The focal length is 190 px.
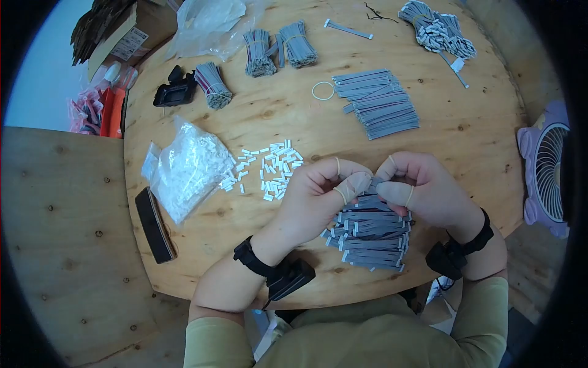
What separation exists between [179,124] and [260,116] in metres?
0.136

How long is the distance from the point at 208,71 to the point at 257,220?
261 millimetres

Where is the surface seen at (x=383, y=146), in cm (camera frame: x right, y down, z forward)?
(13.3, -4.4, 23.3)

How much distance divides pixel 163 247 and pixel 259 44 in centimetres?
41.5

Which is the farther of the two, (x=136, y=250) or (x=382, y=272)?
(x=136, y=250)

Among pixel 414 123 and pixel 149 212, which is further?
pixel 149 212

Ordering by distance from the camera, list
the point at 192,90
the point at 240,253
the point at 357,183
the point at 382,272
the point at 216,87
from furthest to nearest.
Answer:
the point at 192,90 → the point at 216,87 → the point at 382,272 → the point at 240,253 → the point at 357,183

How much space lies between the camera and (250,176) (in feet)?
0.905

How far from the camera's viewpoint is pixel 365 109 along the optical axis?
231 millimetres

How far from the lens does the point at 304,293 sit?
26.0cm

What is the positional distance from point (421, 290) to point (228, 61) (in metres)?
1.060

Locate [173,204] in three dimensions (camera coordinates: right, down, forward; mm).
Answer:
(-190, 42, 270)

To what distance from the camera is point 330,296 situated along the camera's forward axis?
251 millimetres

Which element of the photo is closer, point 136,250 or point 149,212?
point 149,212

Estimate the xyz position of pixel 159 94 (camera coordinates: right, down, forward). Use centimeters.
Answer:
(-28.2, -18.8, 31.5)

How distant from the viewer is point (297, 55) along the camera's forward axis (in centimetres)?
23.0

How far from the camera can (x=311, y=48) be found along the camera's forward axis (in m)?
0.226

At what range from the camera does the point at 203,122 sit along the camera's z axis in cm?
29.9

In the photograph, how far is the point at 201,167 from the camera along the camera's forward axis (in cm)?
26.1

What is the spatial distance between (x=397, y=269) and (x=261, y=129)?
0.298m

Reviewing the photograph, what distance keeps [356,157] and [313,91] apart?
0.116 meters

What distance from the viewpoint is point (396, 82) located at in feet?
0.722

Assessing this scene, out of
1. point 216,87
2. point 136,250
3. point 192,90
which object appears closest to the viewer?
point 216,87
